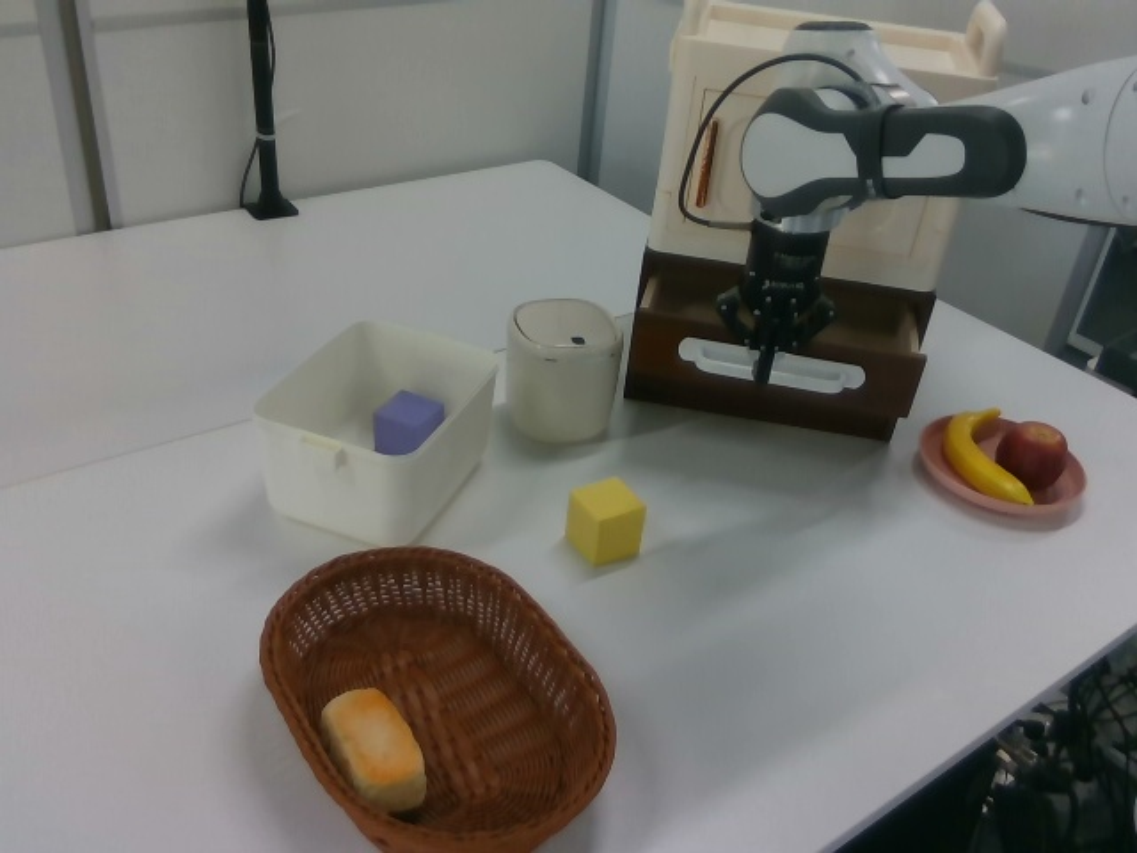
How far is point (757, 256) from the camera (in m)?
1.044
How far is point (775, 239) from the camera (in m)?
1.022
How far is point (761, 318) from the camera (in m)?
1.083
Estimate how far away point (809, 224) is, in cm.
100.1
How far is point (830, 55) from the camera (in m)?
0.922
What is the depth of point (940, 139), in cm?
74.5
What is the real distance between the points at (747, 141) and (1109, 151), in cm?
28.5
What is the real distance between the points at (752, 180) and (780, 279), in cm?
17.4
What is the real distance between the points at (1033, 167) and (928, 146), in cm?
7.2
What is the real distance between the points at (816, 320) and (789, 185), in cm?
26.2
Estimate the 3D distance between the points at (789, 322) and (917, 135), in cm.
34.3
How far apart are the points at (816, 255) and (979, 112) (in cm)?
31.3
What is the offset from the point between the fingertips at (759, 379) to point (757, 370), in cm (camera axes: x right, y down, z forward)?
-0.5, -0.8, -1.8
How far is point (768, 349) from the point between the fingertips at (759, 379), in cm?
3.6
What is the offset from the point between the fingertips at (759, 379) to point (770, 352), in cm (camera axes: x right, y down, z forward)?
0.7, -2.6, -2.4
